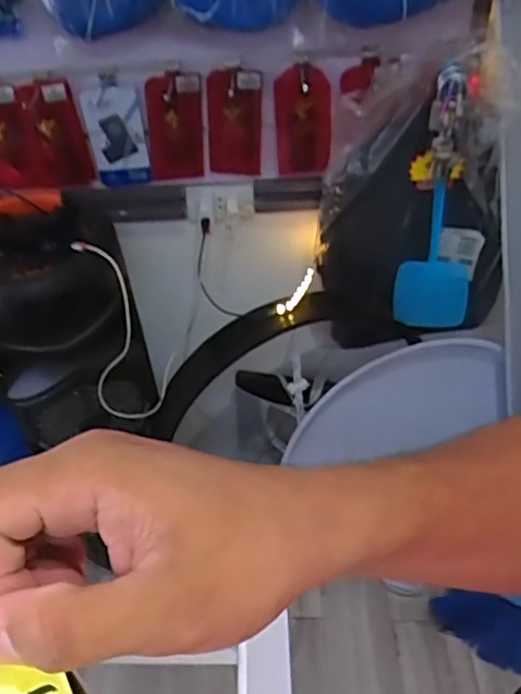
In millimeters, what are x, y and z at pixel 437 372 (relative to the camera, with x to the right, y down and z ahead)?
(334, 52, 1250)

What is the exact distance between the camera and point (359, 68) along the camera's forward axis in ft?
3.05

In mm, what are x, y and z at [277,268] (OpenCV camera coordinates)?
(29, -142, 1220)

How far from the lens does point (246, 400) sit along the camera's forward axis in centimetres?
143.4

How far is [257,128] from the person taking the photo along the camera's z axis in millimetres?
988

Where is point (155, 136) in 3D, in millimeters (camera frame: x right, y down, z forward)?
(-159, -312, 992)

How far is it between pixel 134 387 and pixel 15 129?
0.44 metres

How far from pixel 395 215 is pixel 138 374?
50.3 centimetres

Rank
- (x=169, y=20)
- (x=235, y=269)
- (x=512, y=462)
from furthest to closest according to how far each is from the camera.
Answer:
(x=235, y=269) > (x=169, y=20) > (x=512, y=462)

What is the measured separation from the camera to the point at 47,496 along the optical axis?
0.19 metres

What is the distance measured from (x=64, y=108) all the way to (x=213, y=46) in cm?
23.8

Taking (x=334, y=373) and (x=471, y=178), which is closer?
(x=471, y=178)

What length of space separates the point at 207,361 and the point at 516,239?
0.59m

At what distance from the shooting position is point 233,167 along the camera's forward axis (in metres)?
1.04

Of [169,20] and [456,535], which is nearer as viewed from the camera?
[456,535]

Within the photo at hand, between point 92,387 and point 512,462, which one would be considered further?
point 92,387

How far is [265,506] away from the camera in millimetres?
211

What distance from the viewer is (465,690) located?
4.248 ft

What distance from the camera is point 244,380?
1432 millimetres

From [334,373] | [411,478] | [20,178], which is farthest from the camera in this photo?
[334,373]

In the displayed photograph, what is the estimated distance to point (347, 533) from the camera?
23.0 centimetres

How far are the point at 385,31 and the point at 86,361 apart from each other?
0.61 m

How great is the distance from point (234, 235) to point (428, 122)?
35.9 centimetres
